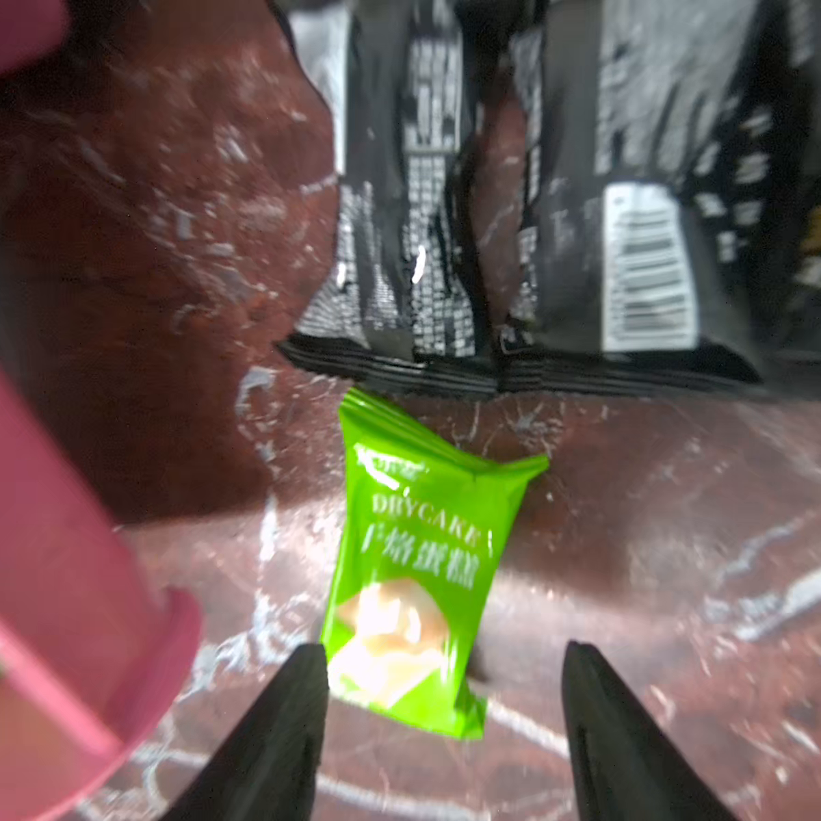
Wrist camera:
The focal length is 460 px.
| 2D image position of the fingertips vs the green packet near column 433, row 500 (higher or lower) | lower |
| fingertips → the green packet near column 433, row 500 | 0.03 meters |
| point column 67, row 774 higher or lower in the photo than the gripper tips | lower |
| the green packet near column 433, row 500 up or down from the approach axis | up |
